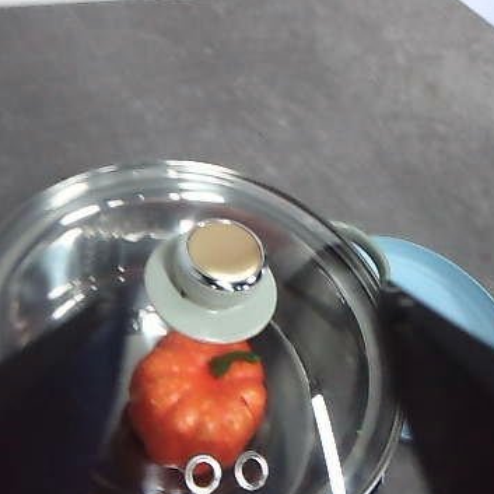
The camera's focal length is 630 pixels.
Right or left: which way to slide the gripper toward the lid? left
How far ahead of the fingertips, along the gripper's axis, is the lid? about 6.4 in
